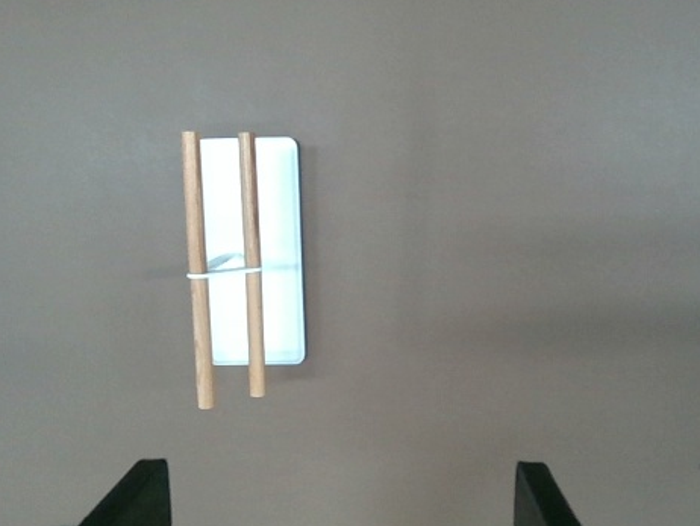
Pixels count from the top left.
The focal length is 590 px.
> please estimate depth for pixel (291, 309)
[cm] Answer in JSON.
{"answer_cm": 62.5}
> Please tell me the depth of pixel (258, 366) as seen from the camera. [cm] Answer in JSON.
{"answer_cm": 56.5}
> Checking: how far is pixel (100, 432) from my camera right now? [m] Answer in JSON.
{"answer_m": 0.668}
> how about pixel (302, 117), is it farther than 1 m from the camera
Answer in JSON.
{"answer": false}
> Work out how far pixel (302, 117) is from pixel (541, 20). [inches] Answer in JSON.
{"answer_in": 10.3}
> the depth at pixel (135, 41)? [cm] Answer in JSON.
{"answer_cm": 61.2}
